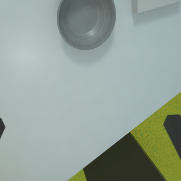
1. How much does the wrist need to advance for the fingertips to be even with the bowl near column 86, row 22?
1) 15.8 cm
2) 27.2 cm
2)
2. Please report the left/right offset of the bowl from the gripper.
right by 0.9 cm
